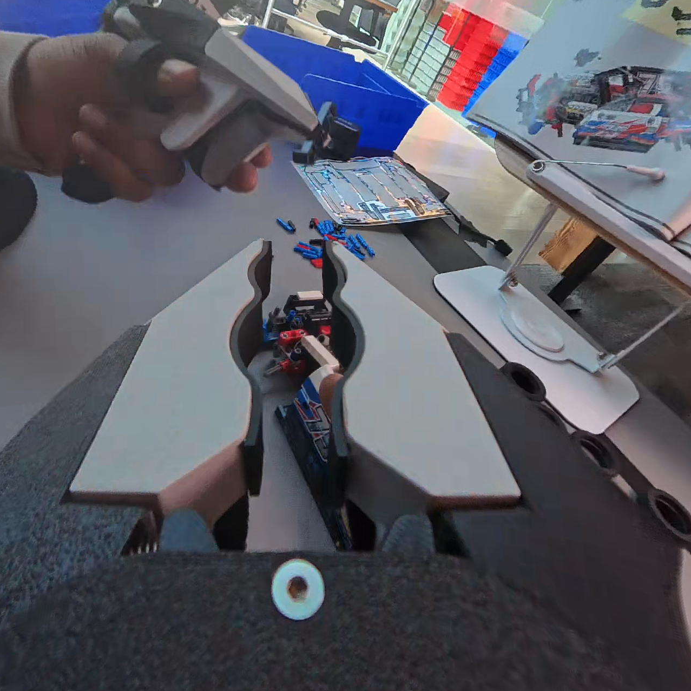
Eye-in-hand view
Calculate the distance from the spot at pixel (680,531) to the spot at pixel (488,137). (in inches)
195.5 in
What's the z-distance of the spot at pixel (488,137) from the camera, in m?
Estimated at 4.570 m.
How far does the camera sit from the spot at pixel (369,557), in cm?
I'd say 5.7 cm.
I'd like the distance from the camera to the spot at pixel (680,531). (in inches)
Roughly 16.0 in.
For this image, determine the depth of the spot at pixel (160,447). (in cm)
Approximately 7.0 cm.
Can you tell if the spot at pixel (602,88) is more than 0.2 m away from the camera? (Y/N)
Y
